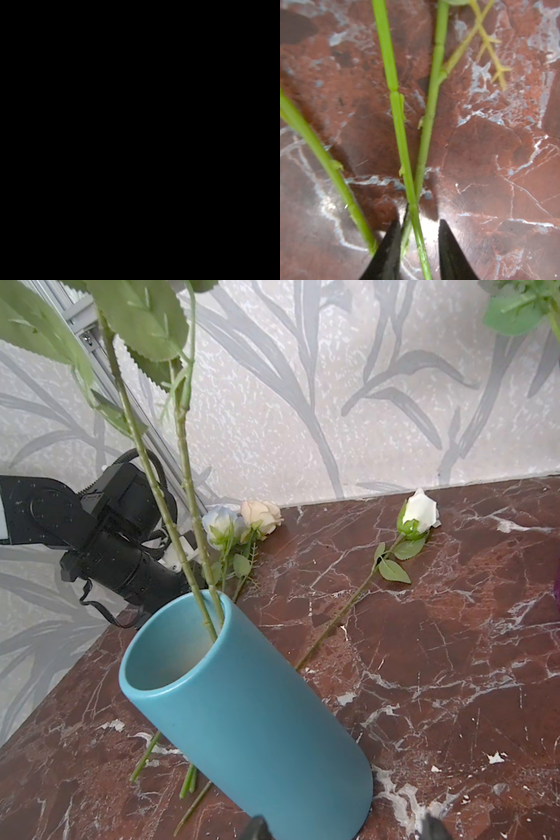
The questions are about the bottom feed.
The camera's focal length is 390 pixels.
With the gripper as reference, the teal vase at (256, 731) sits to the left.
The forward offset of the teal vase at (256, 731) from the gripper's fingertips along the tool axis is 10.5 centimeters.
